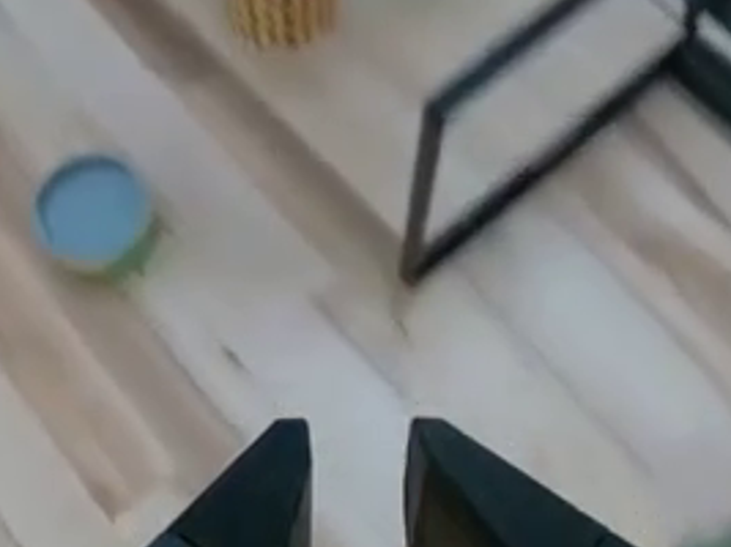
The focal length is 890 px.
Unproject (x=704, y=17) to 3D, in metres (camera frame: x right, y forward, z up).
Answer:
(0.190, 0.526, 0.144)

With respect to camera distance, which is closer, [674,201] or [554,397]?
[554,397]

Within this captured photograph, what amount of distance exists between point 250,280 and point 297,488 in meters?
0.413

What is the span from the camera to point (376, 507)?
44.8 centimetres

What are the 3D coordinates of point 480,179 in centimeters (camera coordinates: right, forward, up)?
(5.8, 46.6, 4.8)

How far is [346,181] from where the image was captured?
0.467 meters

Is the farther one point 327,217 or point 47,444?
point 327,217

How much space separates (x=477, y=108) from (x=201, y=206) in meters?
0.164

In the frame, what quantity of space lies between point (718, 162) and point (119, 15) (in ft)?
1.215

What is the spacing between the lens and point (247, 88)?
0.490m

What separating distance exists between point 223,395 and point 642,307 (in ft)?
0.753

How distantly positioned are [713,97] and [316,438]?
0.975 ft

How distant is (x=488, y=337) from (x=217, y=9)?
23.8 centimetres

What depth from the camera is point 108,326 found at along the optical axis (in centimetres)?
48.0

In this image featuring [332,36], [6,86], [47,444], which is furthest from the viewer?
[6,86]

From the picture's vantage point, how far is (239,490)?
0.262 feet

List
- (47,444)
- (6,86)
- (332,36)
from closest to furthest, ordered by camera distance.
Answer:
(47,444), (332,36), (6,86)

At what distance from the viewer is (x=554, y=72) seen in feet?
1.603

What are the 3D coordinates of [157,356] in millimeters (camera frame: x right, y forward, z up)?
(-115, 475, -46)

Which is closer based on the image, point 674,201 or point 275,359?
point 275,359

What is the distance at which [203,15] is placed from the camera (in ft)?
1.640

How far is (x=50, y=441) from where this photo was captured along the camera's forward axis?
0.456 metres

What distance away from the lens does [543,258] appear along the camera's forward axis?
49.9 cm
